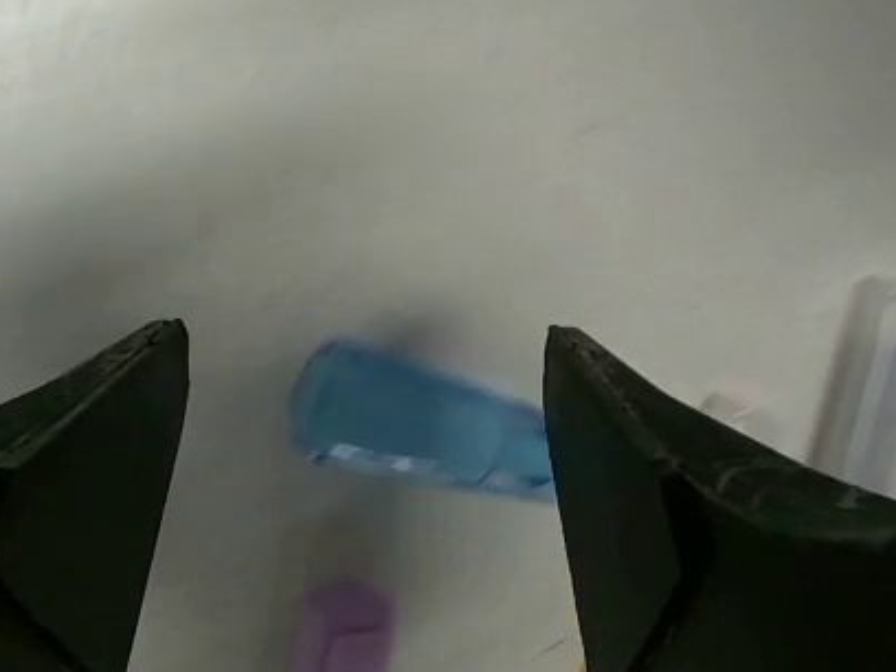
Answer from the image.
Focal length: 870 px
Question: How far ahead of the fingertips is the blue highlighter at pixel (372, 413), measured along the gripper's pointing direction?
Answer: 1.2 centimeters

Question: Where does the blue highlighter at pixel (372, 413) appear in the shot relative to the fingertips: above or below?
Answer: below

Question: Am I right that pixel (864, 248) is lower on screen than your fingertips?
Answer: no

